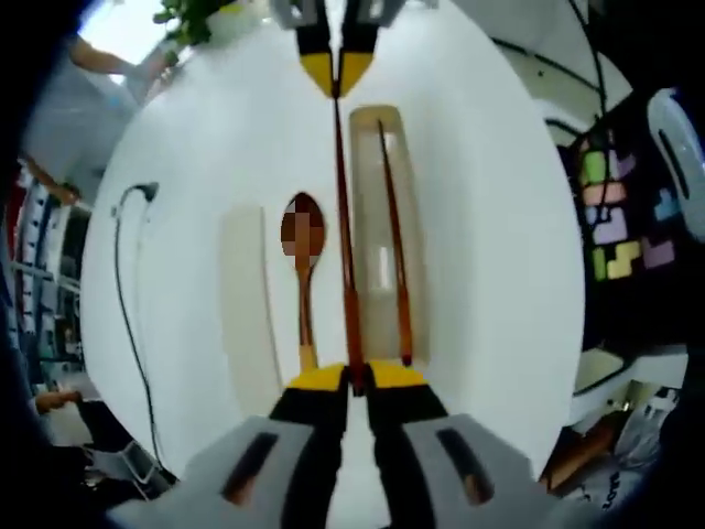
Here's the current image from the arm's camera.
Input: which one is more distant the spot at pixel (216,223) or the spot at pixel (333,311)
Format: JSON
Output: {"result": "spot at pixel (216,223)"}
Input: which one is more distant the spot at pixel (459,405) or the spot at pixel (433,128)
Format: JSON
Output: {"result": "spot at pixel (433,128)"}
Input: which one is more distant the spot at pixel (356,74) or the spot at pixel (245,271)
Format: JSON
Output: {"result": "spot at pixel (245,271)"}
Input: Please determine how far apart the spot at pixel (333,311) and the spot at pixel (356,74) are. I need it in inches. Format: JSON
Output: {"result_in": 7.2}
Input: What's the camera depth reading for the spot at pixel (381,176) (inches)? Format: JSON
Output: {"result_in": 7.8}
